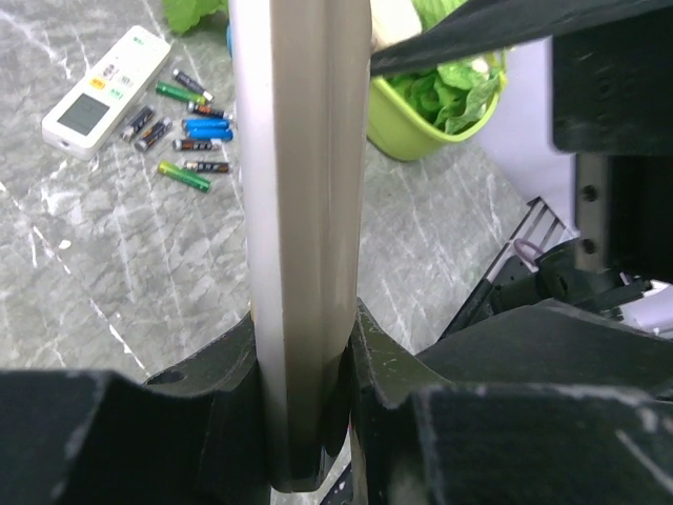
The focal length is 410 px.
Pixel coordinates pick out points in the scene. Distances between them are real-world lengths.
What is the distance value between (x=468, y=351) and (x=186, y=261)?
0.247 meters

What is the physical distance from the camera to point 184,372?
0.079 m

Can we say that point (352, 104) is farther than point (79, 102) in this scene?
No

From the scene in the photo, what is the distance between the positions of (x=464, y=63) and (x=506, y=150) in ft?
0.862

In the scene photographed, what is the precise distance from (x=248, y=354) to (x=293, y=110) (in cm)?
5.3

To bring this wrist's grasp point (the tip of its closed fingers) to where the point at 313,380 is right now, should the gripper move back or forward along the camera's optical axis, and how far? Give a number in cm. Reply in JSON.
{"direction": "back", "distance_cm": 6.2}

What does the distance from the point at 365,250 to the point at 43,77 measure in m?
0.315

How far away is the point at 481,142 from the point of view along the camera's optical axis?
70.3cm

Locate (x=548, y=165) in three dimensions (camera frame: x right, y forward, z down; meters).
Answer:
(0.347, 0.665, -0.146)

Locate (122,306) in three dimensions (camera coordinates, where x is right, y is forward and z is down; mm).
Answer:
(-147, 283, 36)

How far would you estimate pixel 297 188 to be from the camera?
0.221 ft

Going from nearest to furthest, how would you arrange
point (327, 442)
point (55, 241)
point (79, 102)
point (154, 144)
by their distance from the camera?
point (327, 442)
point (55, 241)
point (79, 102)
point (154, 144)

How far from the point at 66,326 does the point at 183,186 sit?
14.3 centimetres

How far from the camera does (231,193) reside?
372 millimetres

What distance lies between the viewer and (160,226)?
0.322m

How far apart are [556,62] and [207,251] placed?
27.4 cm

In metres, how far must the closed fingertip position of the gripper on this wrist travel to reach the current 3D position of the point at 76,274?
0.211

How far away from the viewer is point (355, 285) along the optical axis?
96 millimetres

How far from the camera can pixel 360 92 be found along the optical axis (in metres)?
0.071

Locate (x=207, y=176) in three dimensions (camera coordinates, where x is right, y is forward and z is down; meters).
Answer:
(-0.113, 0.366, -0.070)

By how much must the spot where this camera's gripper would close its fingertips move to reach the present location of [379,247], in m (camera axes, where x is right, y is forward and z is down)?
(0.053, 0.292, -0.026)

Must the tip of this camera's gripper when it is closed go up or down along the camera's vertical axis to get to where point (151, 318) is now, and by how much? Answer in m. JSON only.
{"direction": "down", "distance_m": 0.027}

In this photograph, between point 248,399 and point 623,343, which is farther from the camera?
point 623,343

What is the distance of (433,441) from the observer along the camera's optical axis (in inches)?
1.31

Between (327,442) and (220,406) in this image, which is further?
(327,442)

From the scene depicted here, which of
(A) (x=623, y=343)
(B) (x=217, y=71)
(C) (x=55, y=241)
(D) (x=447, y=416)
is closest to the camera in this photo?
(D) (x=447, y=416)

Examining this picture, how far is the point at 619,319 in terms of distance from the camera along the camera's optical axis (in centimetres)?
38.3
